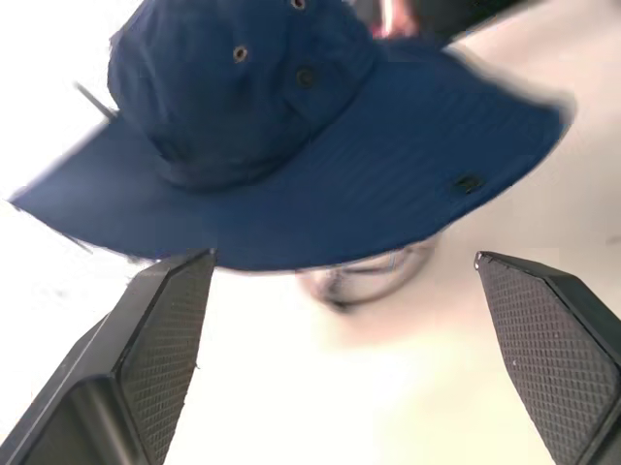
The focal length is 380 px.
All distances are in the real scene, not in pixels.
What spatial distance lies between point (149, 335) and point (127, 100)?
188mm

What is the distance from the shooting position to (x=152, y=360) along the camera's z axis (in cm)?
6.5

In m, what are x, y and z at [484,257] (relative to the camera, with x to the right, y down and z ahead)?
(0.047, 0.006, 0.103)

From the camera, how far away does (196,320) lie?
0.287 ft

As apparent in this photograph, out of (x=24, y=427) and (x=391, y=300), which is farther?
(x=391, y=300)

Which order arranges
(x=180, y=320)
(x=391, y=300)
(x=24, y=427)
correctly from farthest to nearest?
1. (x=391, y=300)
2. (x=180, y=320)
3. (x=24, y=427)

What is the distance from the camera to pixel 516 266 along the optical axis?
0.09 m

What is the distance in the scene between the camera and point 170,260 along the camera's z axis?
0.277 feet

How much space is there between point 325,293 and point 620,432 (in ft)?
1.26

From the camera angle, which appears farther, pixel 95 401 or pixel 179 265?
pixel 179 265

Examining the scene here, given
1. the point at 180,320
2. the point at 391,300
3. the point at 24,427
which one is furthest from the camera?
the point at 391,300

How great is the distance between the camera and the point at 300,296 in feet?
1.52

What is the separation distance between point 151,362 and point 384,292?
0.34 m

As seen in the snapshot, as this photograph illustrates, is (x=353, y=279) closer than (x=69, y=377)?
No

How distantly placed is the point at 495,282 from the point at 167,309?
0.253ft

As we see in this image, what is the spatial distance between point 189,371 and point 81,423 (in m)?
0.03

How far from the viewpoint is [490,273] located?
0.321 feet

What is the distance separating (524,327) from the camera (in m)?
0.08

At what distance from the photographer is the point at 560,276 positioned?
0.255ft

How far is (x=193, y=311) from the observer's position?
8.6 centimetres

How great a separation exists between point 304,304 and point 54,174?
0.973 feet

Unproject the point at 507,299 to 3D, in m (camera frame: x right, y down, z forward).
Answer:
(0.046, 0.016, 0.089)

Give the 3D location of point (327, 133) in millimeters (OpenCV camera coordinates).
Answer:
(9, -53, 203)
